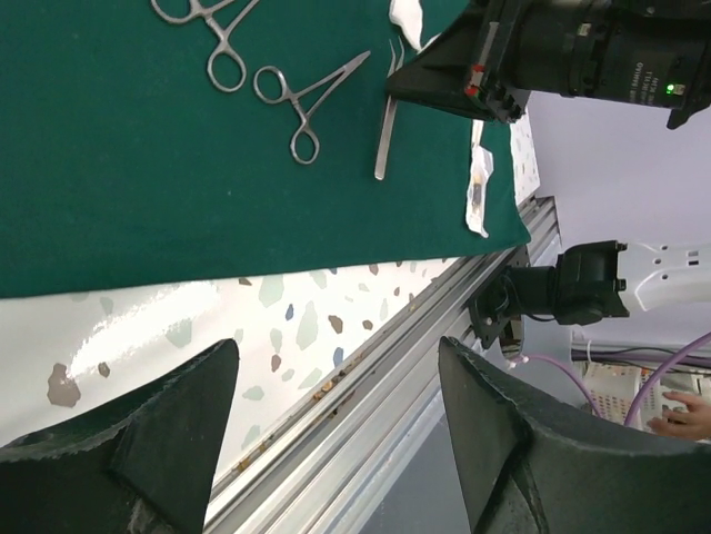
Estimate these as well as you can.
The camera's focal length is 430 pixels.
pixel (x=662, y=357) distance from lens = 0.740 meters.
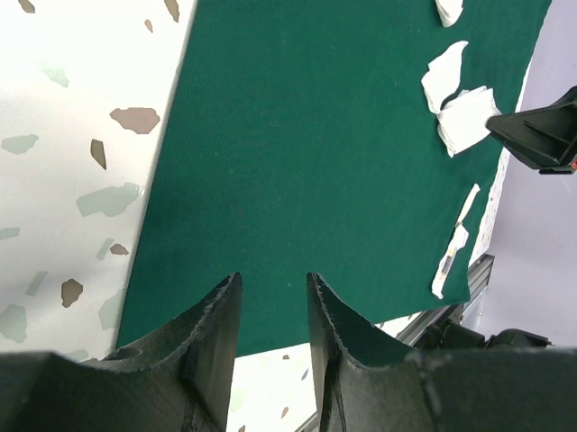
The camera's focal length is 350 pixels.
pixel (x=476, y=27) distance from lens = 0.389 meters.
